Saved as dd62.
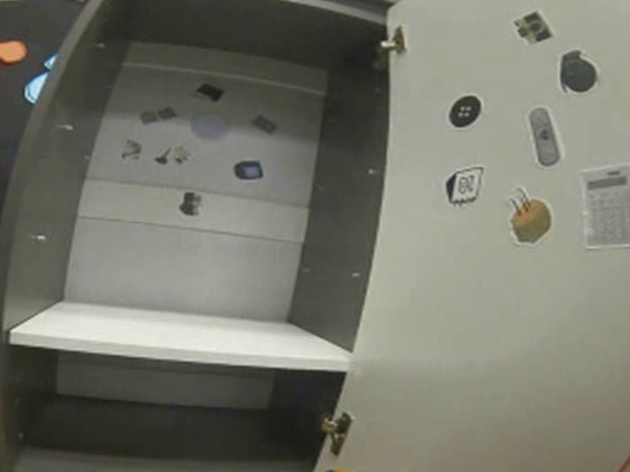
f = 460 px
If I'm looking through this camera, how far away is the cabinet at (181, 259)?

It's roughly 69.6 cm from the lens.

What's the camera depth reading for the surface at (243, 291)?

73.0 cm, roughly.

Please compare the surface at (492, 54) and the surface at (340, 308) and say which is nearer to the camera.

The surface at (492, 54).

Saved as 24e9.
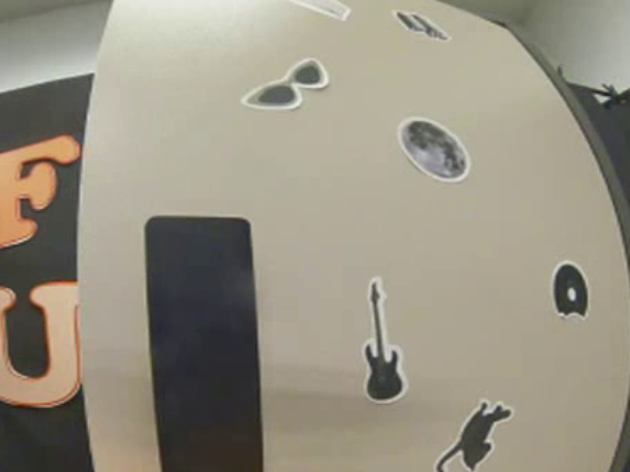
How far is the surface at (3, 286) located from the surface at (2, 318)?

Around 7.3 cm, point to point.

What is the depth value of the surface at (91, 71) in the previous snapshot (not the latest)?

48.0 cm.

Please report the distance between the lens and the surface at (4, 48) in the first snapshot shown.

I'd estimate 76.2 cm.

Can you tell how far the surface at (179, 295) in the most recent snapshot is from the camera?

I'd say 12.7 cm.

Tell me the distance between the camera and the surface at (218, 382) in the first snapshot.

The camera is 76.2 cm from the surface at (218, 382) in the first snapshot.

